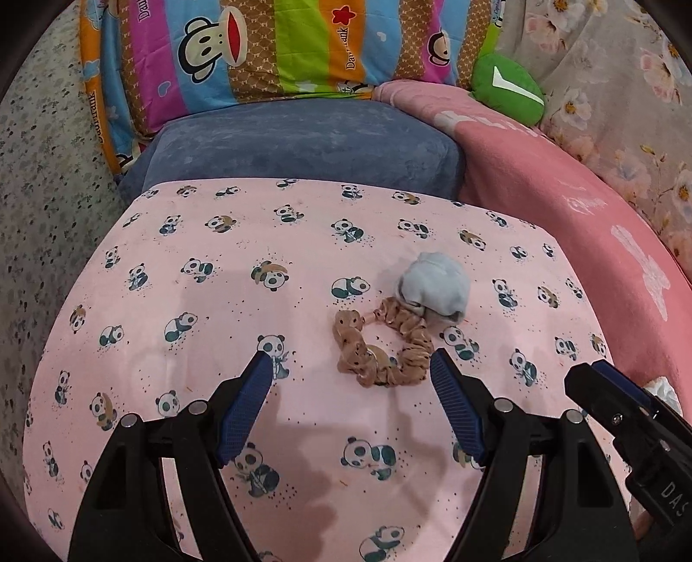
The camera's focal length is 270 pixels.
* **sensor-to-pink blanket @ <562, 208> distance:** 35.8 centimeters
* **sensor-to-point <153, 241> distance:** 23.7 centimeters
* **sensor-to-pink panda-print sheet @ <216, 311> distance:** 19.4 centimeters
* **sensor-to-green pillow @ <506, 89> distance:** 71.1 centimeters
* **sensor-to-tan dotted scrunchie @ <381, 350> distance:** 19.0 centimeters
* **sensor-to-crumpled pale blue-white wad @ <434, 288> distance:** 17.9 centimeters
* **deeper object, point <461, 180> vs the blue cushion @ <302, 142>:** point <461, 180>
